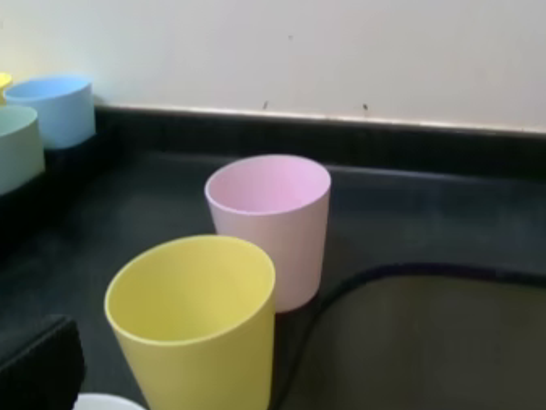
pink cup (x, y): (x=271, y=224)
